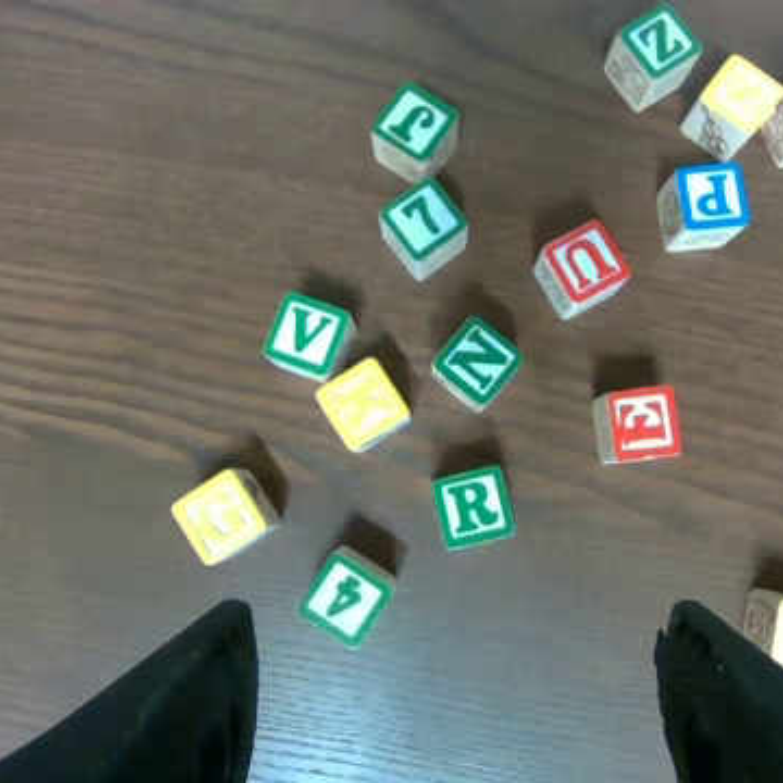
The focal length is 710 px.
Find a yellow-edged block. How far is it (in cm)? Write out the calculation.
Position in the image: (357, 399)
Edge pixels: (344, 375), (383, 437)
Size in the image = √((383 - 344)² + (437 - 375)²) = 73 px
Physical size ≈ 3.1 cm
Depth = focal length × physical size / size in the image = 710 × 3.1 / 73 = 30.2 cm
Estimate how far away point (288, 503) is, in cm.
32.4
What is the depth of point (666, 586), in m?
0.324
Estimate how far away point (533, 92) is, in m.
0.353
